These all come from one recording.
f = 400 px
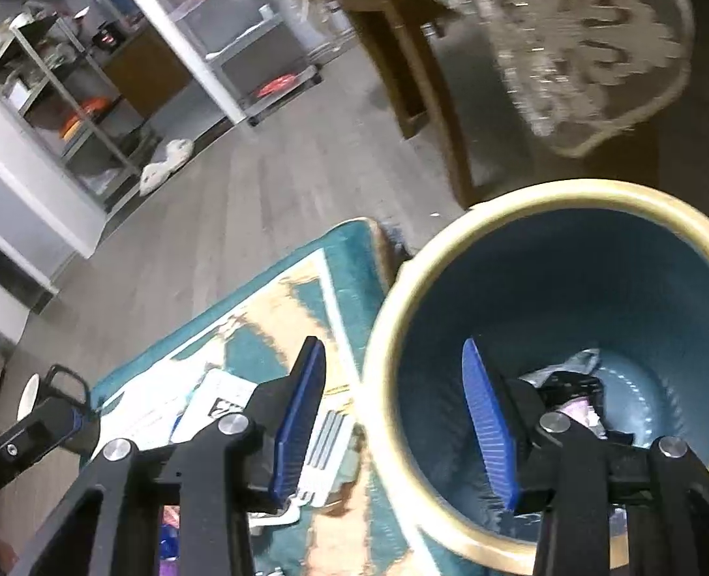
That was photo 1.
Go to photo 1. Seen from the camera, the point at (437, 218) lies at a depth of 0.69 m.
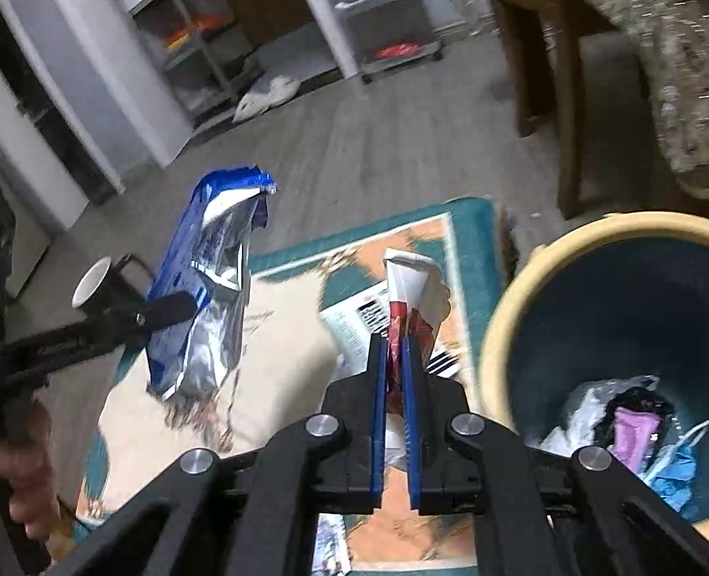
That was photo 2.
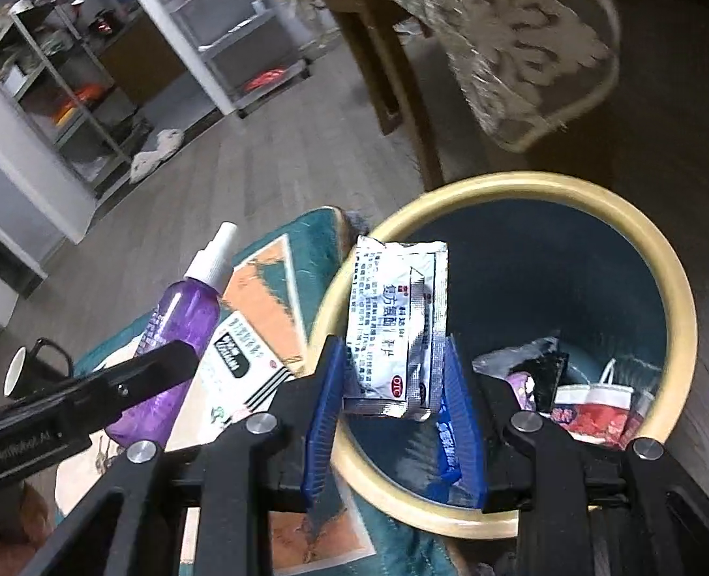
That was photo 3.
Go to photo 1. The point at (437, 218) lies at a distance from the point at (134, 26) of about 3.79 m.
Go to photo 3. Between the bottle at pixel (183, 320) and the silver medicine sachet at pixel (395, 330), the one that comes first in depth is the silver medicine sachet.
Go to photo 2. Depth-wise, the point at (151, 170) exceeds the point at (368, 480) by 1.97 m.
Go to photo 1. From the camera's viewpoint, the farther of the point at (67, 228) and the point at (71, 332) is the point at (67, 228).
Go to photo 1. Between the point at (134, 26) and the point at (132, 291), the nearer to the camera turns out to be the point at (132, 291).
